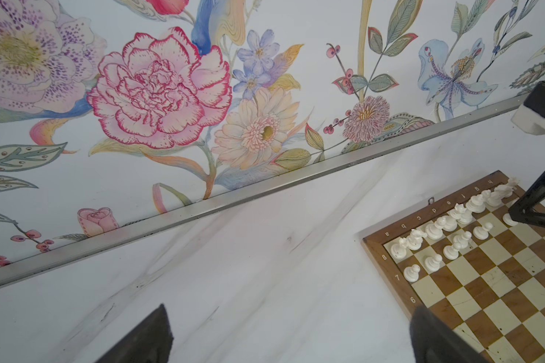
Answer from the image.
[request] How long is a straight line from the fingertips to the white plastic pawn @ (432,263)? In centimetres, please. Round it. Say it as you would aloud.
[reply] twenty-six centimetres
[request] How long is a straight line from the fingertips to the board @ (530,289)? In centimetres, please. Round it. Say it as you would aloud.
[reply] thirty-two centimetres
